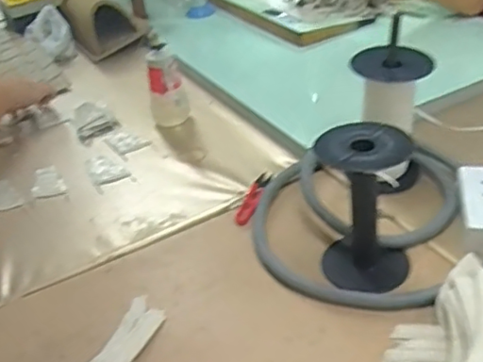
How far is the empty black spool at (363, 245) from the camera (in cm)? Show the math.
Edges: (364, 121), (358, 291)
Physical span ~ 18.5 cm
Span in pixels = sqrt((364 - 358)**2 + (291 - 121)**2) = 170 px
Focal length ~ 590 px
Distance = focal length * physical span / span in pixels = 590 * 18.5 / 170 = 64.2 cm
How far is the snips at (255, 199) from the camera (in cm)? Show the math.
Edges: (267, 172), (237, 225)
Physical span ~ 8.2 cm
Span in pixels = sqrt((267 - 237)**2 + (225 - 172)**2) = 61 px
Distance = focal length * physical span / span in pixels = 590 * 8.2 / 61 = 79.3 cm
